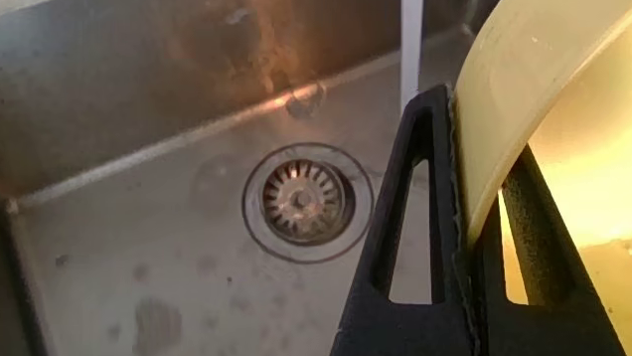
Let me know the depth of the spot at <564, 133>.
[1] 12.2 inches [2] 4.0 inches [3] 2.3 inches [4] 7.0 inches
4
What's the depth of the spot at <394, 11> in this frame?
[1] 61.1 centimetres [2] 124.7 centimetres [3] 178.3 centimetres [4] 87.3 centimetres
1
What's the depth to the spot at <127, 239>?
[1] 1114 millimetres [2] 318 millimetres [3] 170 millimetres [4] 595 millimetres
4
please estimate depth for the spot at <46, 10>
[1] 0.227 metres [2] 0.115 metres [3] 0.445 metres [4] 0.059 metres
3
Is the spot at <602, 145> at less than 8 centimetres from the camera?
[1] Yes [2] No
2
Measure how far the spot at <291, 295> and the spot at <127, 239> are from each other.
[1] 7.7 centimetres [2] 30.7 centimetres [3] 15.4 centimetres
3
